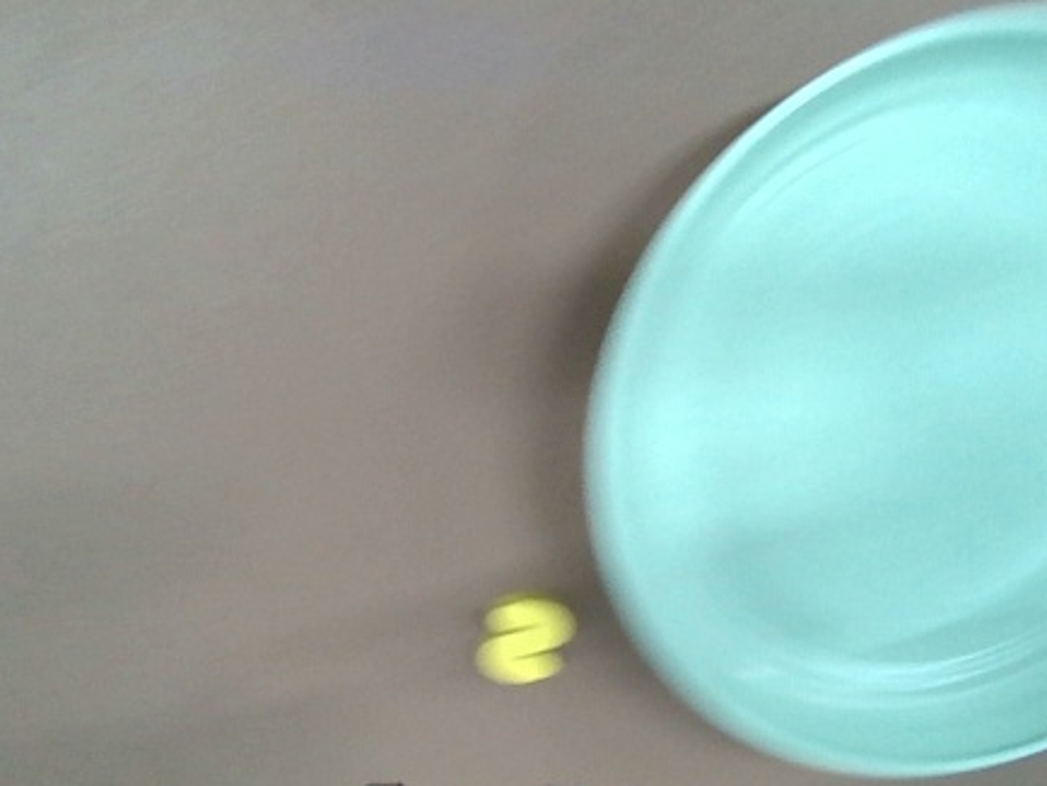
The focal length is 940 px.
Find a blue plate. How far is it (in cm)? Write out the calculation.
Position in the image: (949, 418)
Endpoints: (945, 22), (945, 770)
Apparent size = 770 - 22 = 748 px
Actual size ≈ 19.8 cm
Depth = focal length × actual size / apparent size = 940 × 19.8 / 748 = 24.9 cm
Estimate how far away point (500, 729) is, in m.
0.282
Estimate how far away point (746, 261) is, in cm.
23.8
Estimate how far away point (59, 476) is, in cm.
24.6
